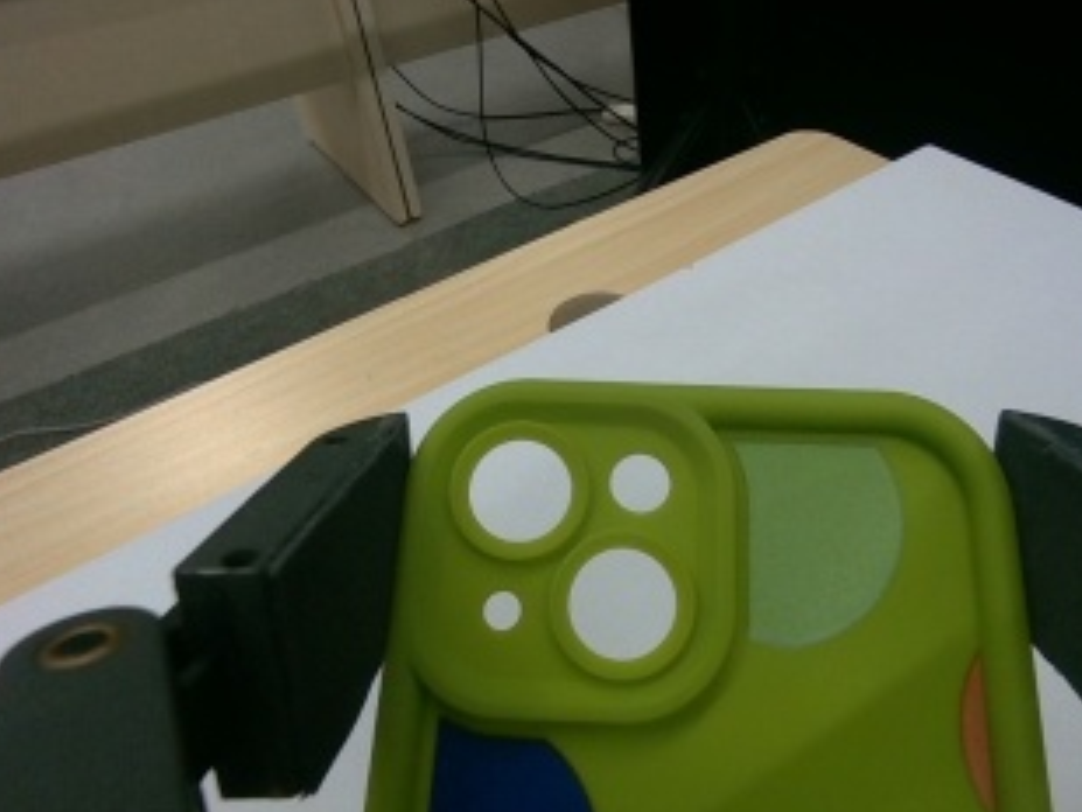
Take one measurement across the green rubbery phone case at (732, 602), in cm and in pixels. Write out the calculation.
Physical size ≈ 6.9 cm
Endpoints: (397, 602), (1020, 602)
Size in pixels = 1020 - 397 = 623 px
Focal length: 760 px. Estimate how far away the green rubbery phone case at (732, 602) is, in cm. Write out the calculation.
Depth = focal length × physical size / size in pixels = 760 × 6.9 / 623 = 8.4 cm
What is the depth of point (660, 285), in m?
0.38
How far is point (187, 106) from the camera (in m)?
1.28
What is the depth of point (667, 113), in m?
1.31
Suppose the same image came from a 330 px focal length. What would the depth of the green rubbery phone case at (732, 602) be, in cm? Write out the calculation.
Depth = focal length × physical size / size in pixels = 330 × 6.9 / 623 = 3.7 cm
